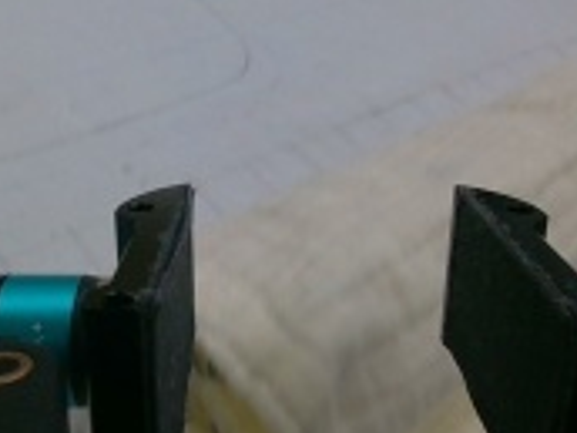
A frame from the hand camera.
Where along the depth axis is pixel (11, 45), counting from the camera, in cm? ~23 cm
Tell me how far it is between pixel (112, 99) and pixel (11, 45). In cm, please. ~4 cm
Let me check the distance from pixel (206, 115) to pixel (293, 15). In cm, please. ~8 cm
